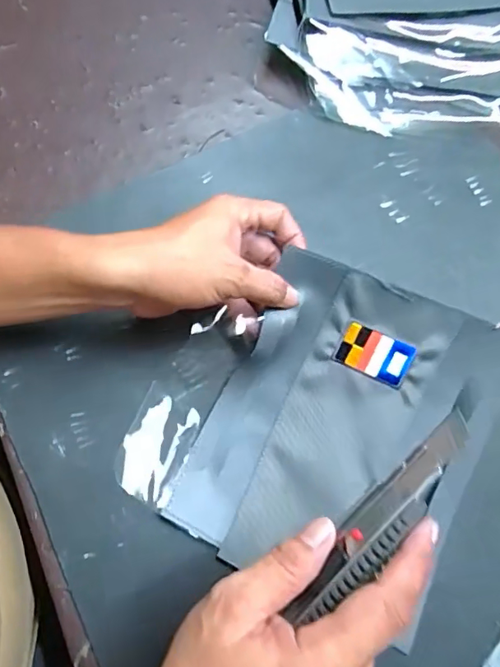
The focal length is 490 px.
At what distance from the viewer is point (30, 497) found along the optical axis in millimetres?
336

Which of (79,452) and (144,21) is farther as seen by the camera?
(144,21)

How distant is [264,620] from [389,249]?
0.296 metres

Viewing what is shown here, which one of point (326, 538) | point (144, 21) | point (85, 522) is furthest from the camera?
point (144, 21)

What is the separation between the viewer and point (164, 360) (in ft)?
1.208

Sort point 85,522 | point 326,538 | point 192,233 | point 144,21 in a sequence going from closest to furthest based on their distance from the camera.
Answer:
1. point 326,538
2. point 192,233
3. point 85,522
4. point 144,21

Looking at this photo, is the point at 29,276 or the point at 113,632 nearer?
the point at 29,276

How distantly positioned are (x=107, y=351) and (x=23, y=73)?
0.298 m

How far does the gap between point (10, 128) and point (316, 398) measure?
1.189ft

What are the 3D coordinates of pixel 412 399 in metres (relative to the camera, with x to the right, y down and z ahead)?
(0.109, 0.045, 0.365)

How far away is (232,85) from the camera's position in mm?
454

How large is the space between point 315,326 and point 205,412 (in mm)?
101

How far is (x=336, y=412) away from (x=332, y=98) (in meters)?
0.285

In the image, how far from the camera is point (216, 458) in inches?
14.02

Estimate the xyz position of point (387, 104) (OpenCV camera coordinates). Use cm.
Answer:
(12.3, -21.1, 45.7)

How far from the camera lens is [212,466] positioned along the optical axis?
0.354 meters

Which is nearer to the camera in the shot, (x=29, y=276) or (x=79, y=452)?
(x=29, y=276)

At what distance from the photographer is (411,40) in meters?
0.451

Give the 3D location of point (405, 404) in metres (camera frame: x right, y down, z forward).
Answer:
(0.104, 0.048, 0.365)

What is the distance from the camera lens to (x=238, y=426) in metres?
0.364

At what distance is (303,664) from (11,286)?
0.250 metres

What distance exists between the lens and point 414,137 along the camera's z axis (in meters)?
0.458

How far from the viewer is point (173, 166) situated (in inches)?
16.54
